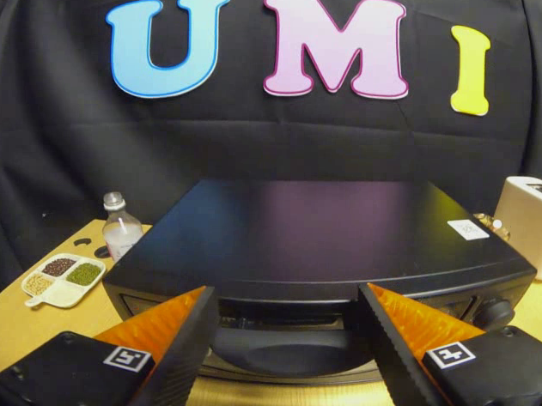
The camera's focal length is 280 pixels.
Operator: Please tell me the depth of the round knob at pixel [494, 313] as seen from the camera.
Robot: ~149 mm.
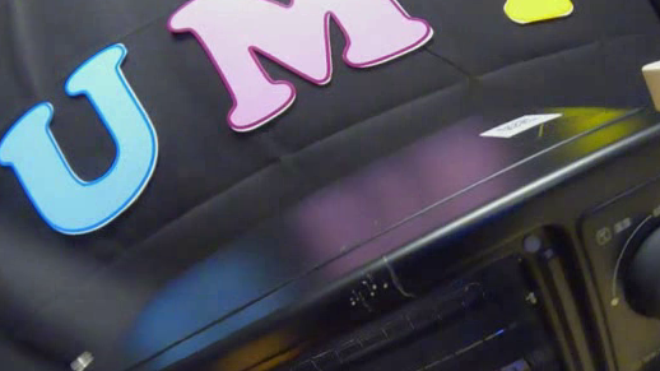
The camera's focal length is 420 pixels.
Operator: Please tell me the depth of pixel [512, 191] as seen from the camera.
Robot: ~101 mm.
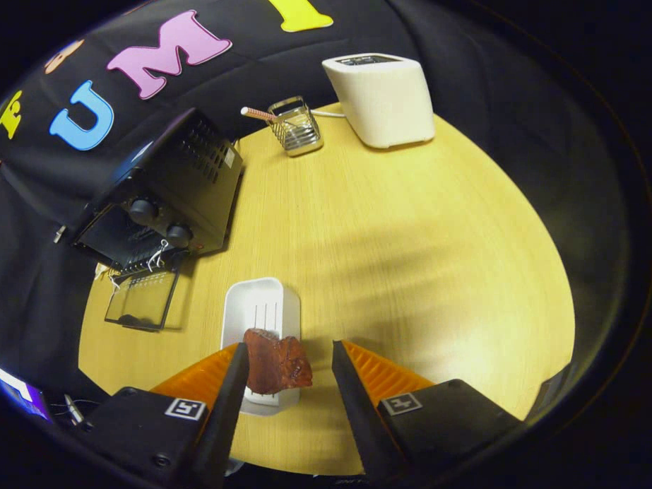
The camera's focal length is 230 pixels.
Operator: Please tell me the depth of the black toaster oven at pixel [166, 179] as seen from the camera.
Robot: ~224 mm.
